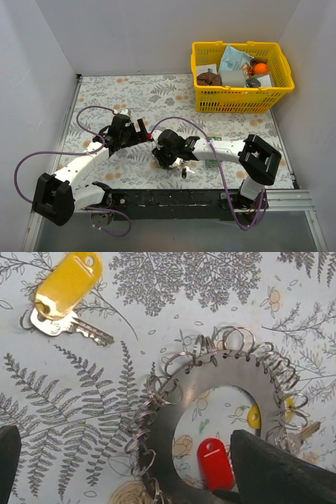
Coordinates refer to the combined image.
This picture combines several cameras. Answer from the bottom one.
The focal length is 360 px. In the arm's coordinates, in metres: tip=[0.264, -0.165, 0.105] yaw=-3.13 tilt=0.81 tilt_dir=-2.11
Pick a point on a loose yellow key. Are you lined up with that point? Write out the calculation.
Loose yellow key: pixel (70, 283)
Spot straight below the gripper: (58, 397)
Error right in the picture ≈ 0.008 m
Error up in the picture ≈ 0.067 m
Picture right, in the arm's axes = (cos(yaw), sin(yaw)) = (cos(-3.13), sin(-3.13)) = (-1.000, -0.012)
Picture up, in the arm's axes = (-sin(yaw), cos(yaw)) = (0.012, -1.000)
Move = error right × picture right + error up × picture up = 0.008 × (-1.000, -0.012) + 0.067 × (0.012, -1.000) = (-0.007, -0.067) m
Goal = tip + move = (0.264, -0.165) + (-0.007, -0.067) = (0.257, -0.232) m
Distance to move = √((-0.007)² + (-0.067)²) = 0.067 m
Lined up (within 0.02 m)? 0.067 ≥ 0.02, so no
